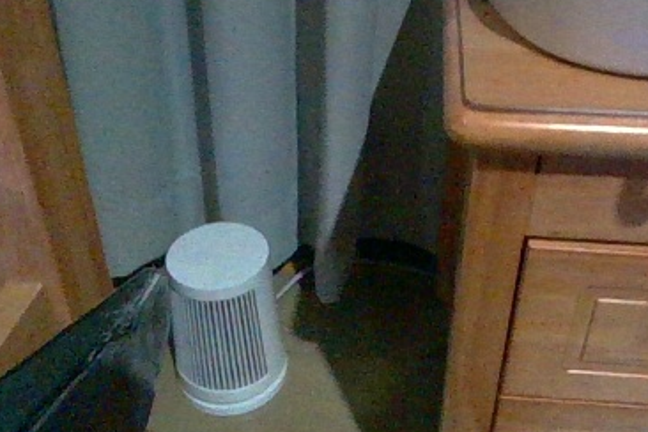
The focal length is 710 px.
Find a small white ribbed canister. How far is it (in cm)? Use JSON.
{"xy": [231, 356], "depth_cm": 77.3}
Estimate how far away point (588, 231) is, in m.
0.428
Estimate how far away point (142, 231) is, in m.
0.903
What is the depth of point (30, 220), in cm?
38.4
